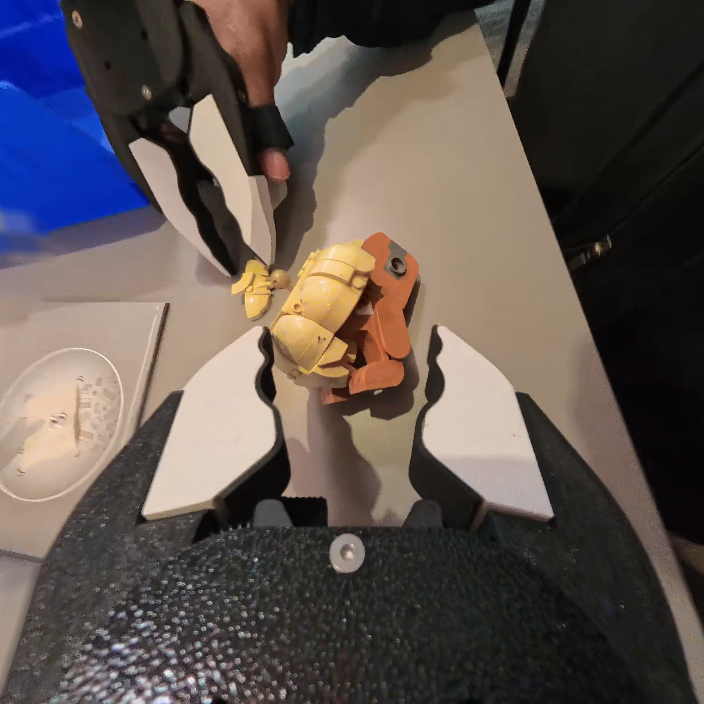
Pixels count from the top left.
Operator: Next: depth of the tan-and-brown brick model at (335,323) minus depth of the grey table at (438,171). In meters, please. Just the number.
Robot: -0.093
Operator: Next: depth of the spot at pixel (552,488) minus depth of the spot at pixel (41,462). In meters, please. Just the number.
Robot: -0.146
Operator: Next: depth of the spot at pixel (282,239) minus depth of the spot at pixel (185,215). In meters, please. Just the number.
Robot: 0.036
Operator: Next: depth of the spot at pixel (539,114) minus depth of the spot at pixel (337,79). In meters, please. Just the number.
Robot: -0.053
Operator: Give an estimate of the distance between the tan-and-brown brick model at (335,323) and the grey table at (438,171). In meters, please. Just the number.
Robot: 0.173
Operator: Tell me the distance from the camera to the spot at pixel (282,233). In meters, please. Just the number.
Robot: 0.234
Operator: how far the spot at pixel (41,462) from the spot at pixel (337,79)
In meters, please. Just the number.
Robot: 0.393
